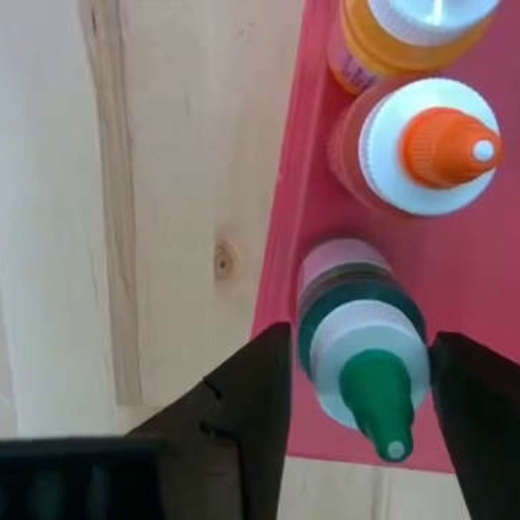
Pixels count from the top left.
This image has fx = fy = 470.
what sideways move puts the gripper in line with the orange-red cap? (Unit: centimeters)
1.1 right

